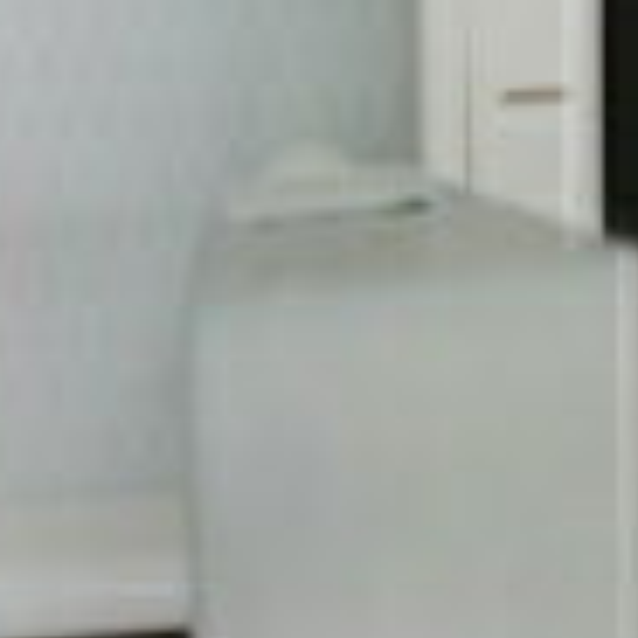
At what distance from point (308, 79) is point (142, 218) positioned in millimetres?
34

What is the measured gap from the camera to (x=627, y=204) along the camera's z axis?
203 millimetres

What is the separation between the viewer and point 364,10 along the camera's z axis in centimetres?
19.7

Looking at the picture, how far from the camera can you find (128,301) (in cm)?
20.3

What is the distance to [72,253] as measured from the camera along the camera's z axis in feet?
0.664

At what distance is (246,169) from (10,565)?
0.056 meters

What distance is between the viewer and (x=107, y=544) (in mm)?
193

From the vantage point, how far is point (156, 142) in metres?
0.200

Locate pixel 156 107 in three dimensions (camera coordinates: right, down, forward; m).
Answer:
(-0.030, -0.022, 0.200)

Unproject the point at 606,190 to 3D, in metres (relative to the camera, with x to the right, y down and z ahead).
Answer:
(0.054, -0.013, 0.203)

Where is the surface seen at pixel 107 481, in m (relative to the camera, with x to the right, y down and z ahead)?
(-0.039, 0.017, 0.206)

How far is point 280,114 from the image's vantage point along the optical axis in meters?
0.200

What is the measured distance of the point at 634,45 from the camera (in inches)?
7.88

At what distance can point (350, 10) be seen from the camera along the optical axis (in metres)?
0.198
